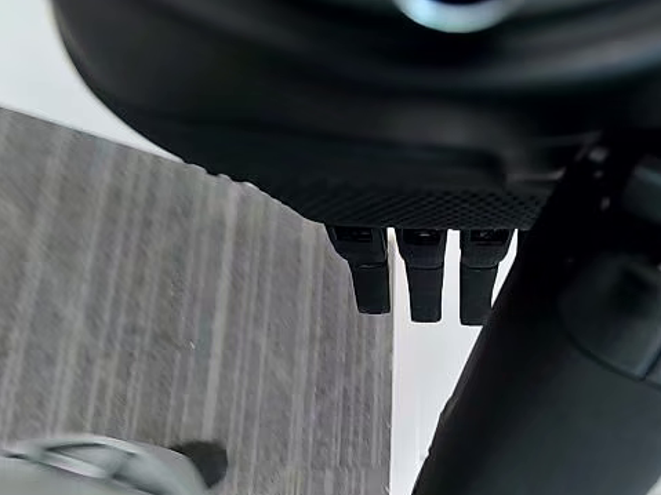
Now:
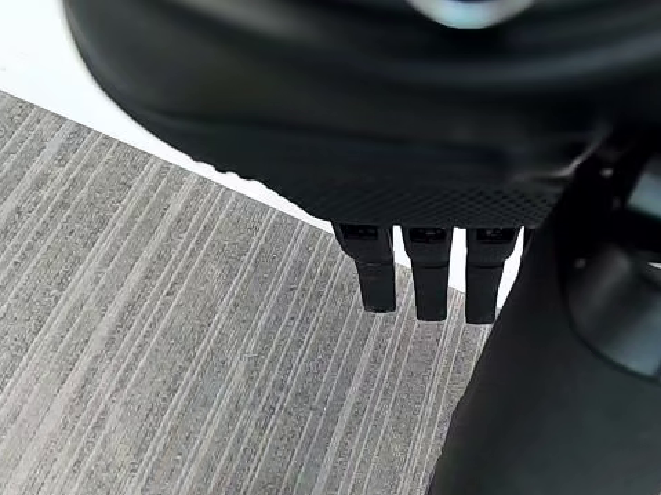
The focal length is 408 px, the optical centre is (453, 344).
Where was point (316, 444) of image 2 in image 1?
[194, 382]
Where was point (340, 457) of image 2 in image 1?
[223, 391]
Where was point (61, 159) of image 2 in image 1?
out of view
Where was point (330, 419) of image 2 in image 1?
[203, 357]
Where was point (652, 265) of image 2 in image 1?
on the gripper
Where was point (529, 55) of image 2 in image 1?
on the gripper
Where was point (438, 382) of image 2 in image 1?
[311, 304]
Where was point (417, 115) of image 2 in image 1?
on the gripper
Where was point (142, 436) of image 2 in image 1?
out of view
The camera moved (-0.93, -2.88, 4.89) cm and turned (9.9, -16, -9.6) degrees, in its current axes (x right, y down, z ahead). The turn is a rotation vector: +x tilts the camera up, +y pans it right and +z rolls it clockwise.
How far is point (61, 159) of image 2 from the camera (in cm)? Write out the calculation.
Same point in image 1: out of view, so can't triangulate
Estimated depth ≈ 54.0 cm
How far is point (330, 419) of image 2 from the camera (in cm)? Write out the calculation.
Same point in image 1: (203, 357)
Lens distortion: small
Without the rotation = (203, 357) rotated by (-9.9, 16, 9.6) degrees = (333, 394)
Parallax in y = 394 - 419 = -25 px
Pixels from centre = 394 - 344 = 50 px
Depth = (focal length · move down - pixels from centre · move ahead) / parallax = (408 · (-2.88) - 50 · 4.89) / (-25) = (-1175.04 - 244.5) / (-25) = -1419.54 / (-25) = 56.8 cm
